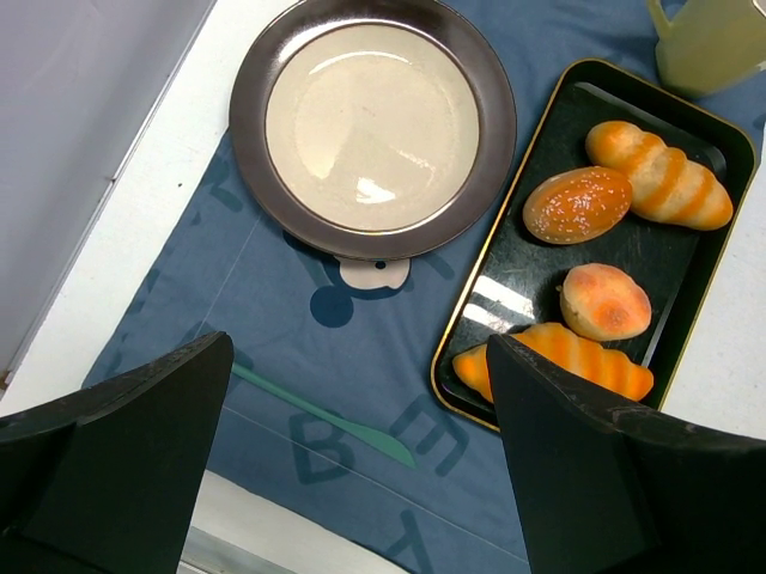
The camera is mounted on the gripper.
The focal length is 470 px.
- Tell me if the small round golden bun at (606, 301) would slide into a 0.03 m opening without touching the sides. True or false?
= False
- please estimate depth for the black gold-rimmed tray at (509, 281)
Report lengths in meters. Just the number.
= 0.387
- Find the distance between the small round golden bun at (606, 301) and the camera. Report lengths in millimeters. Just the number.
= 344
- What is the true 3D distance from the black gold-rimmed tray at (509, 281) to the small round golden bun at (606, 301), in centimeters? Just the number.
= 7.5
